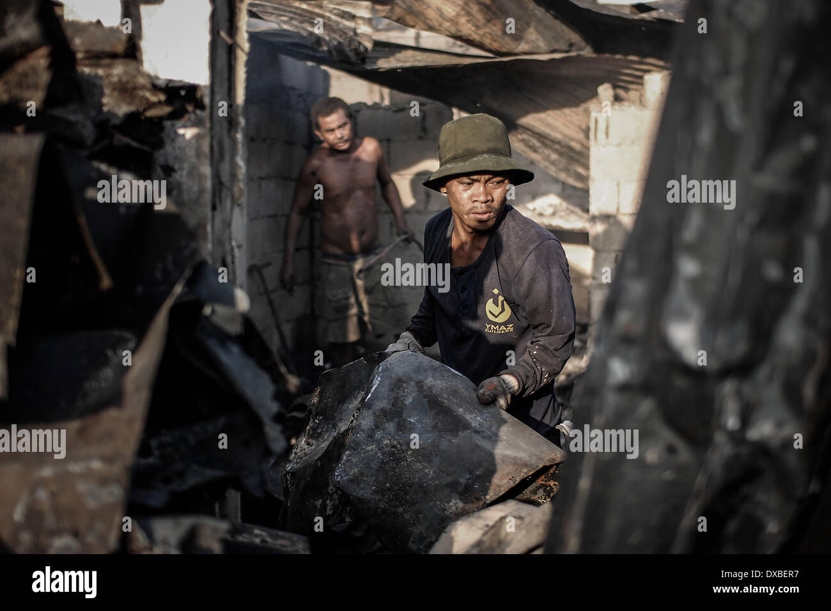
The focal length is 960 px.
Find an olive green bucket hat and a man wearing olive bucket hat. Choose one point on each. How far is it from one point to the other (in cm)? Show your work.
Olive green bucket hat: at (475, 151), depth ≈ 264.6 cm
Man wearing olive bucket hat: at (493, 279), depth ≈ 266.5 cm
Offset across the image ≈ 36.0 cm
Depth offset = 266.5 - 264.6 = 1.9 cm
Straight-line distance = sqrt(offset across the image^2 + depth offset^2) = sqrt(36.0^2 + 1.9^2) = 36.1 cm
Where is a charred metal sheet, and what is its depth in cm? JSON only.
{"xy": [406, 451], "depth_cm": 231.9}
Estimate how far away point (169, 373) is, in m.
2.21
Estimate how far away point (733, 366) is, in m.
1.70
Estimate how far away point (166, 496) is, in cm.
210.1
